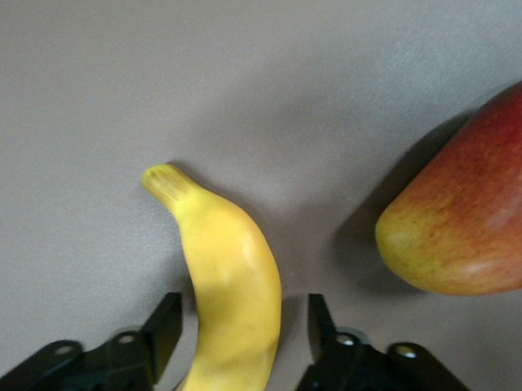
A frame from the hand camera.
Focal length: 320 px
Q: Determine the vertical component, in the gripper camera image, of the banana @ (x=230, y=284)'s offset from the gripper's pointing line.
[a] 0.029 m up
[b] 0.029 m down
A: a
Q: how far left-right is the banana @ (x=230, y=284) relative to the hand
Give it in meters.
A: 0.004 m left
